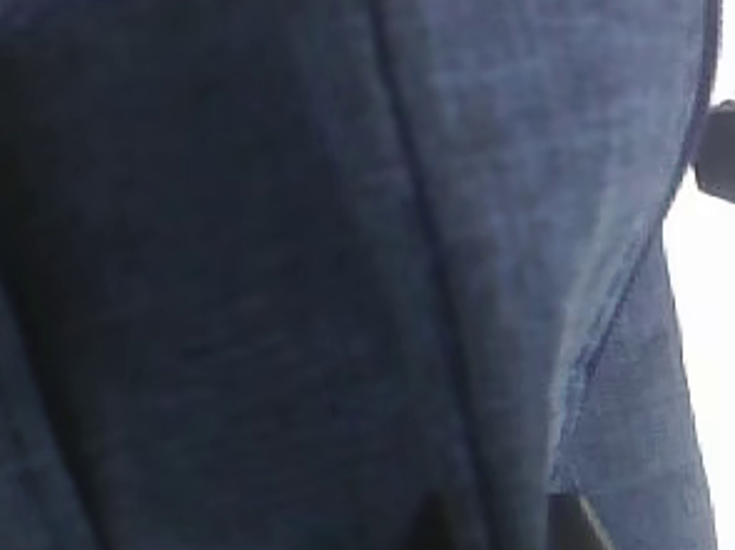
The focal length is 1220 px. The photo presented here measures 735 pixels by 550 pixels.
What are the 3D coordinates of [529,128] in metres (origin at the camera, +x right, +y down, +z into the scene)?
(0.013, -0.012, 0.099)

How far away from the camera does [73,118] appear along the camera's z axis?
103mm

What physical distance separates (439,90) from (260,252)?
2.2 cm

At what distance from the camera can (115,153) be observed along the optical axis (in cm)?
10.3

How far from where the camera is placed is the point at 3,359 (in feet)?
0.345

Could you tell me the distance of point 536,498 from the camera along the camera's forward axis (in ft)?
0.328

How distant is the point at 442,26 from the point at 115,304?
0.037 m

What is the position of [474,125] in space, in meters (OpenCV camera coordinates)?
(0.008, -0.012, 0.095)

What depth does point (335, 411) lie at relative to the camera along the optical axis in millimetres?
106

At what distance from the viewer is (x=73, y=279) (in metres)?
0.107

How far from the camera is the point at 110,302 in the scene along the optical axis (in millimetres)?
107

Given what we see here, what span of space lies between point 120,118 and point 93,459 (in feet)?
0.098

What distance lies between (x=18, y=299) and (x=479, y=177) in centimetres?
4.0

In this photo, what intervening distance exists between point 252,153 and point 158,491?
0.104 feet

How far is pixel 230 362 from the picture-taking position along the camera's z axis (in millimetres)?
107

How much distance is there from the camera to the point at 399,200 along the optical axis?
0.095m

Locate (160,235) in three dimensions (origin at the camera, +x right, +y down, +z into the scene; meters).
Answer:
(-0.017, -0.003, 0.105)

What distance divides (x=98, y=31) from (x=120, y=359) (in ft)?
0.092
